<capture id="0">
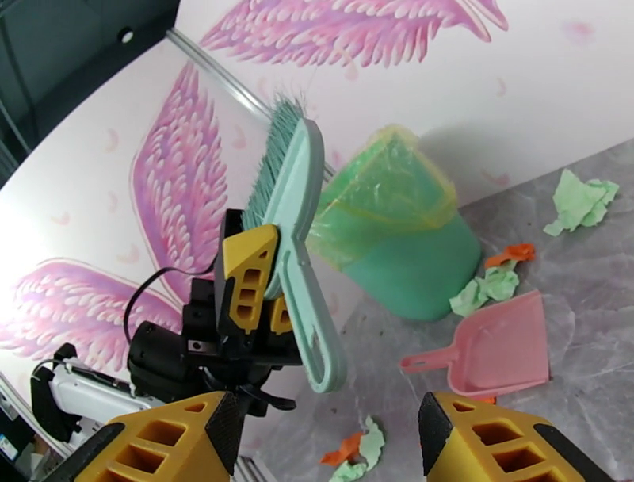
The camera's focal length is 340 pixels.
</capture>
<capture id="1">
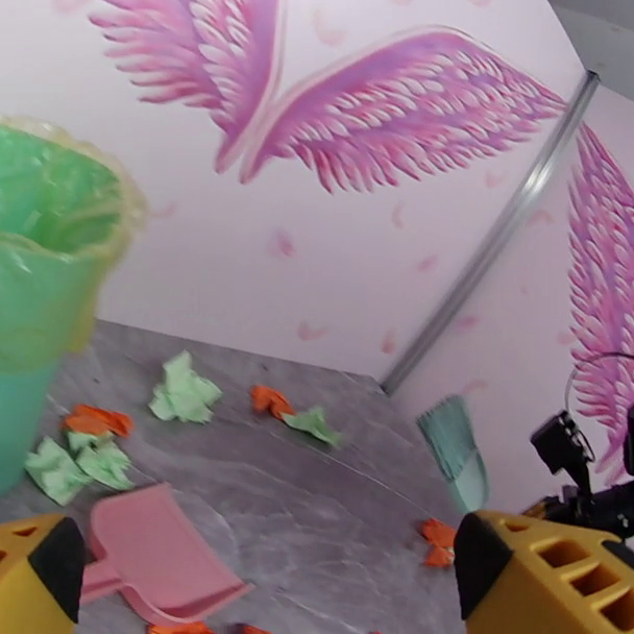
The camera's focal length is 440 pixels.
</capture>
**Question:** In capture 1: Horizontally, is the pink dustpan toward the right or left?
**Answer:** left

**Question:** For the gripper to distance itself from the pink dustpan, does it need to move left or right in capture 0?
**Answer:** left

